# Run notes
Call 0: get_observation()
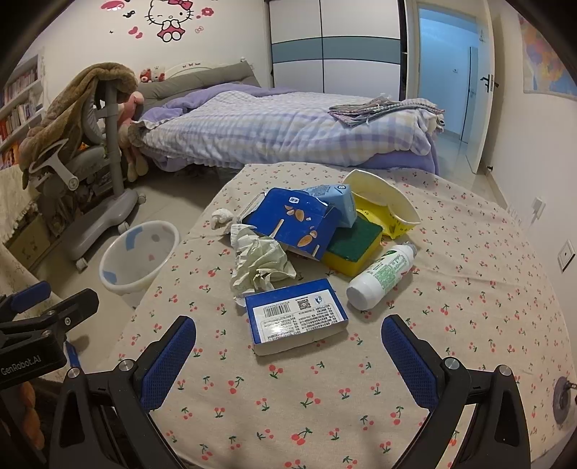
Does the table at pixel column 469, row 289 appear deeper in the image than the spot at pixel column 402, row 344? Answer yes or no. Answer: yes
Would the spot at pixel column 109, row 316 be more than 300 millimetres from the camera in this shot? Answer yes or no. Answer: yes
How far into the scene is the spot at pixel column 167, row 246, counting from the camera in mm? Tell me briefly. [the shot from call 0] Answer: Roughly 449 millimetres.
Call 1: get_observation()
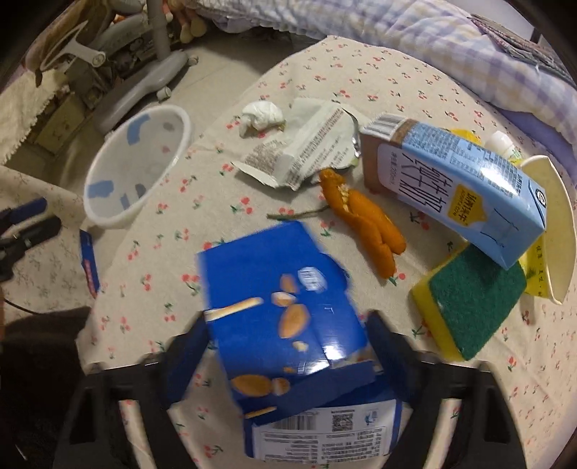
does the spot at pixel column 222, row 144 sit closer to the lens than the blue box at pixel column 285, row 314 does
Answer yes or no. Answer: no
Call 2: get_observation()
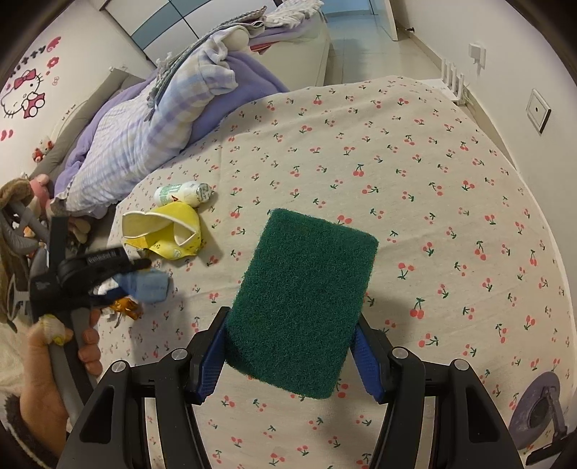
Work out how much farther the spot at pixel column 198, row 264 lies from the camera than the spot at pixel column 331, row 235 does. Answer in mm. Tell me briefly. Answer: Around 151 millimetres, I think.
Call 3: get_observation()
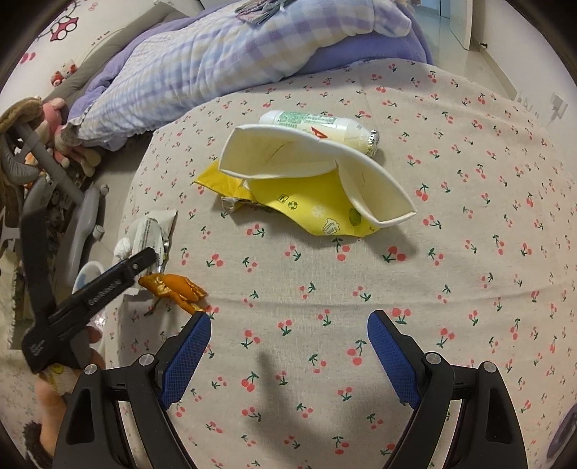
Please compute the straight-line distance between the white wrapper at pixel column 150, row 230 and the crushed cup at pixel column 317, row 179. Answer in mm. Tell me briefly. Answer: Looks like 183 millimetres.
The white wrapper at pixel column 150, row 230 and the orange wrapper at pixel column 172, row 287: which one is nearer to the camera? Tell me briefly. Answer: It looks like the orange wrapper is nearer.
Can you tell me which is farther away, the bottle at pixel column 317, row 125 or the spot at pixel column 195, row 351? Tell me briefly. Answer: It's the bottle at pixel column 317, row 125.
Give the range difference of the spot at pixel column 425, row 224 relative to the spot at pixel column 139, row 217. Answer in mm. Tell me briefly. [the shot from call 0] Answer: Approximately -683 millimetres.
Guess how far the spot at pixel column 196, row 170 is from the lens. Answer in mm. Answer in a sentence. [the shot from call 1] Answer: The camera is 178 millimetres from the spot at pixel column 196, row 170.
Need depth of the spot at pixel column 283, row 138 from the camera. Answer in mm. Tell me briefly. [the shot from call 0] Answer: I'd say 594 millimetres.
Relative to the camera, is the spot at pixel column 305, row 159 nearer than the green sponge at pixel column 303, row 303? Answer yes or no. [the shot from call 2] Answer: no
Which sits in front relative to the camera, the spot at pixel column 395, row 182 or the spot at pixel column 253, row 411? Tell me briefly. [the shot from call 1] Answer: The spot at pixel column 253, row 411 sits closer.
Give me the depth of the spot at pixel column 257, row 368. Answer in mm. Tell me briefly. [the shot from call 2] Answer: 92 millimetres or so.
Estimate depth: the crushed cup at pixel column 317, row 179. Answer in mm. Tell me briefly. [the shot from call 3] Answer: It's about 155 millimetres away.
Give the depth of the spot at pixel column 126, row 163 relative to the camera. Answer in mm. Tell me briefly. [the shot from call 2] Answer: 474 millimetres.
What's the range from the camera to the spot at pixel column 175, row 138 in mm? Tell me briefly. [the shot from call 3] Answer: About 289 millimetres.
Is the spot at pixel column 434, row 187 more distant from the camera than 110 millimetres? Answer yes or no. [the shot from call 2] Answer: yes
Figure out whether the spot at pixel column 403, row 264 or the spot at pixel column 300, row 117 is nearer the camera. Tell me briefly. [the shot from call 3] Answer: The spot at pixel column 403, row 264, I think.
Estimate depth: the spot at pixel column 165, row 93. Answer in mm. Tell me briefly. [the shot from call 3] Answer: It's roughly 361 millimetres from the lens.
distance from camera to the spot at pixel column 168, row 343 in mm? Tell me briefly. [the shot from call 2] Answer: I'd estimate 230 millimetres.
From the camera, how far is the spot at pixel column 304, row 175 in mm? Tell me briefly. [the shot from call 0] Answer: About 482 millimetres from the camera.
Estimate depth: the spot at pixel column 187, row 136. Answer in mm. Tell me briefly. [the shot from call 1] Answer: Depth: 205 millimetres.
